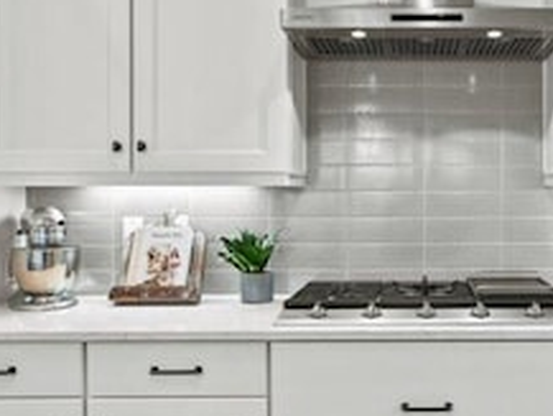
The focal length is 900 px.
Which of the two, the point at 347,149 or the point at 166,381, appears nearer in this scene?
the point at 166,381

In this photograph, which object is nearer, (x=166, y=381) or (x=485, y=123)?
(x=166, y=381)

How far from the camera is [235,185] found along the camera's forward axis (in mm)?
2902

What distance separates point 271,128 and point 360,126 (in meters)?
0.45

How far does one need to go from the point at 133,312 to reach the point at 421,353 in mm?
937

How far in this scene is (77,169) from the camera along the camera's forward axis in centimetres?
291

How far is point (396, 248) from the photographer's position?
315 centimetres

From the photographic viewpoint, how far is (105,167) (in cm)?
290

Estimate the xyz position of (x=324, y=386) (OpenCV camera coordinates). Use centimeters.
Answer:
(14, 49, 249)

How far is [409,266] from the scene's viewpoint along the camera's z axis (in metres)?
3.13

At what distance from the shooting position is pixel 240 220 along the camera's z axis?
126 inches

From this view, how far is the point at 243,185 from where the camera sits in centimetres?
289

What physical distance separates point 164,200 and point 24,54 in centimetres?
66

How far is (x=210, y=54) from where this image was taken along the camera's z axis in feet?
9.34

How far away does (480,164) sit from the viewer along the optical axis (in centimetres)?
309

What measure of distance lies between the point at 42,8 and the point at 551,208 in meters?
1.77

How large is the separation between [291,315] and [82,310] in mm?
725

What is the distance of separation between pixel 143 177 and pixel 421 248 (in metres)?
0.97

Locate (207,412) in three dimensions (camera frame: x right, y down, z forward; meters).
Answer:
(-0.18, 0.56, 2.54)

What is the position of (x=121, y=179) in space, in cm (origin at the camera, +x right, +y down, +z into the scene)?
(-46, -9, 291)
